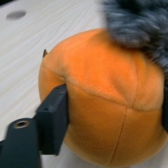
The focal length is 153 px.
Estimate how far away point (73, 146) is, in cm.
9.1
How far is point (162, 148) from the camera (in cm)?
16.4
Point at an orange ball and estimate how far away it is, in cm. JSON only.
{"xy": [106, 101], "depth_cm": 7.6}
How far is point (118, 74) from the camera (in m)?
0.08
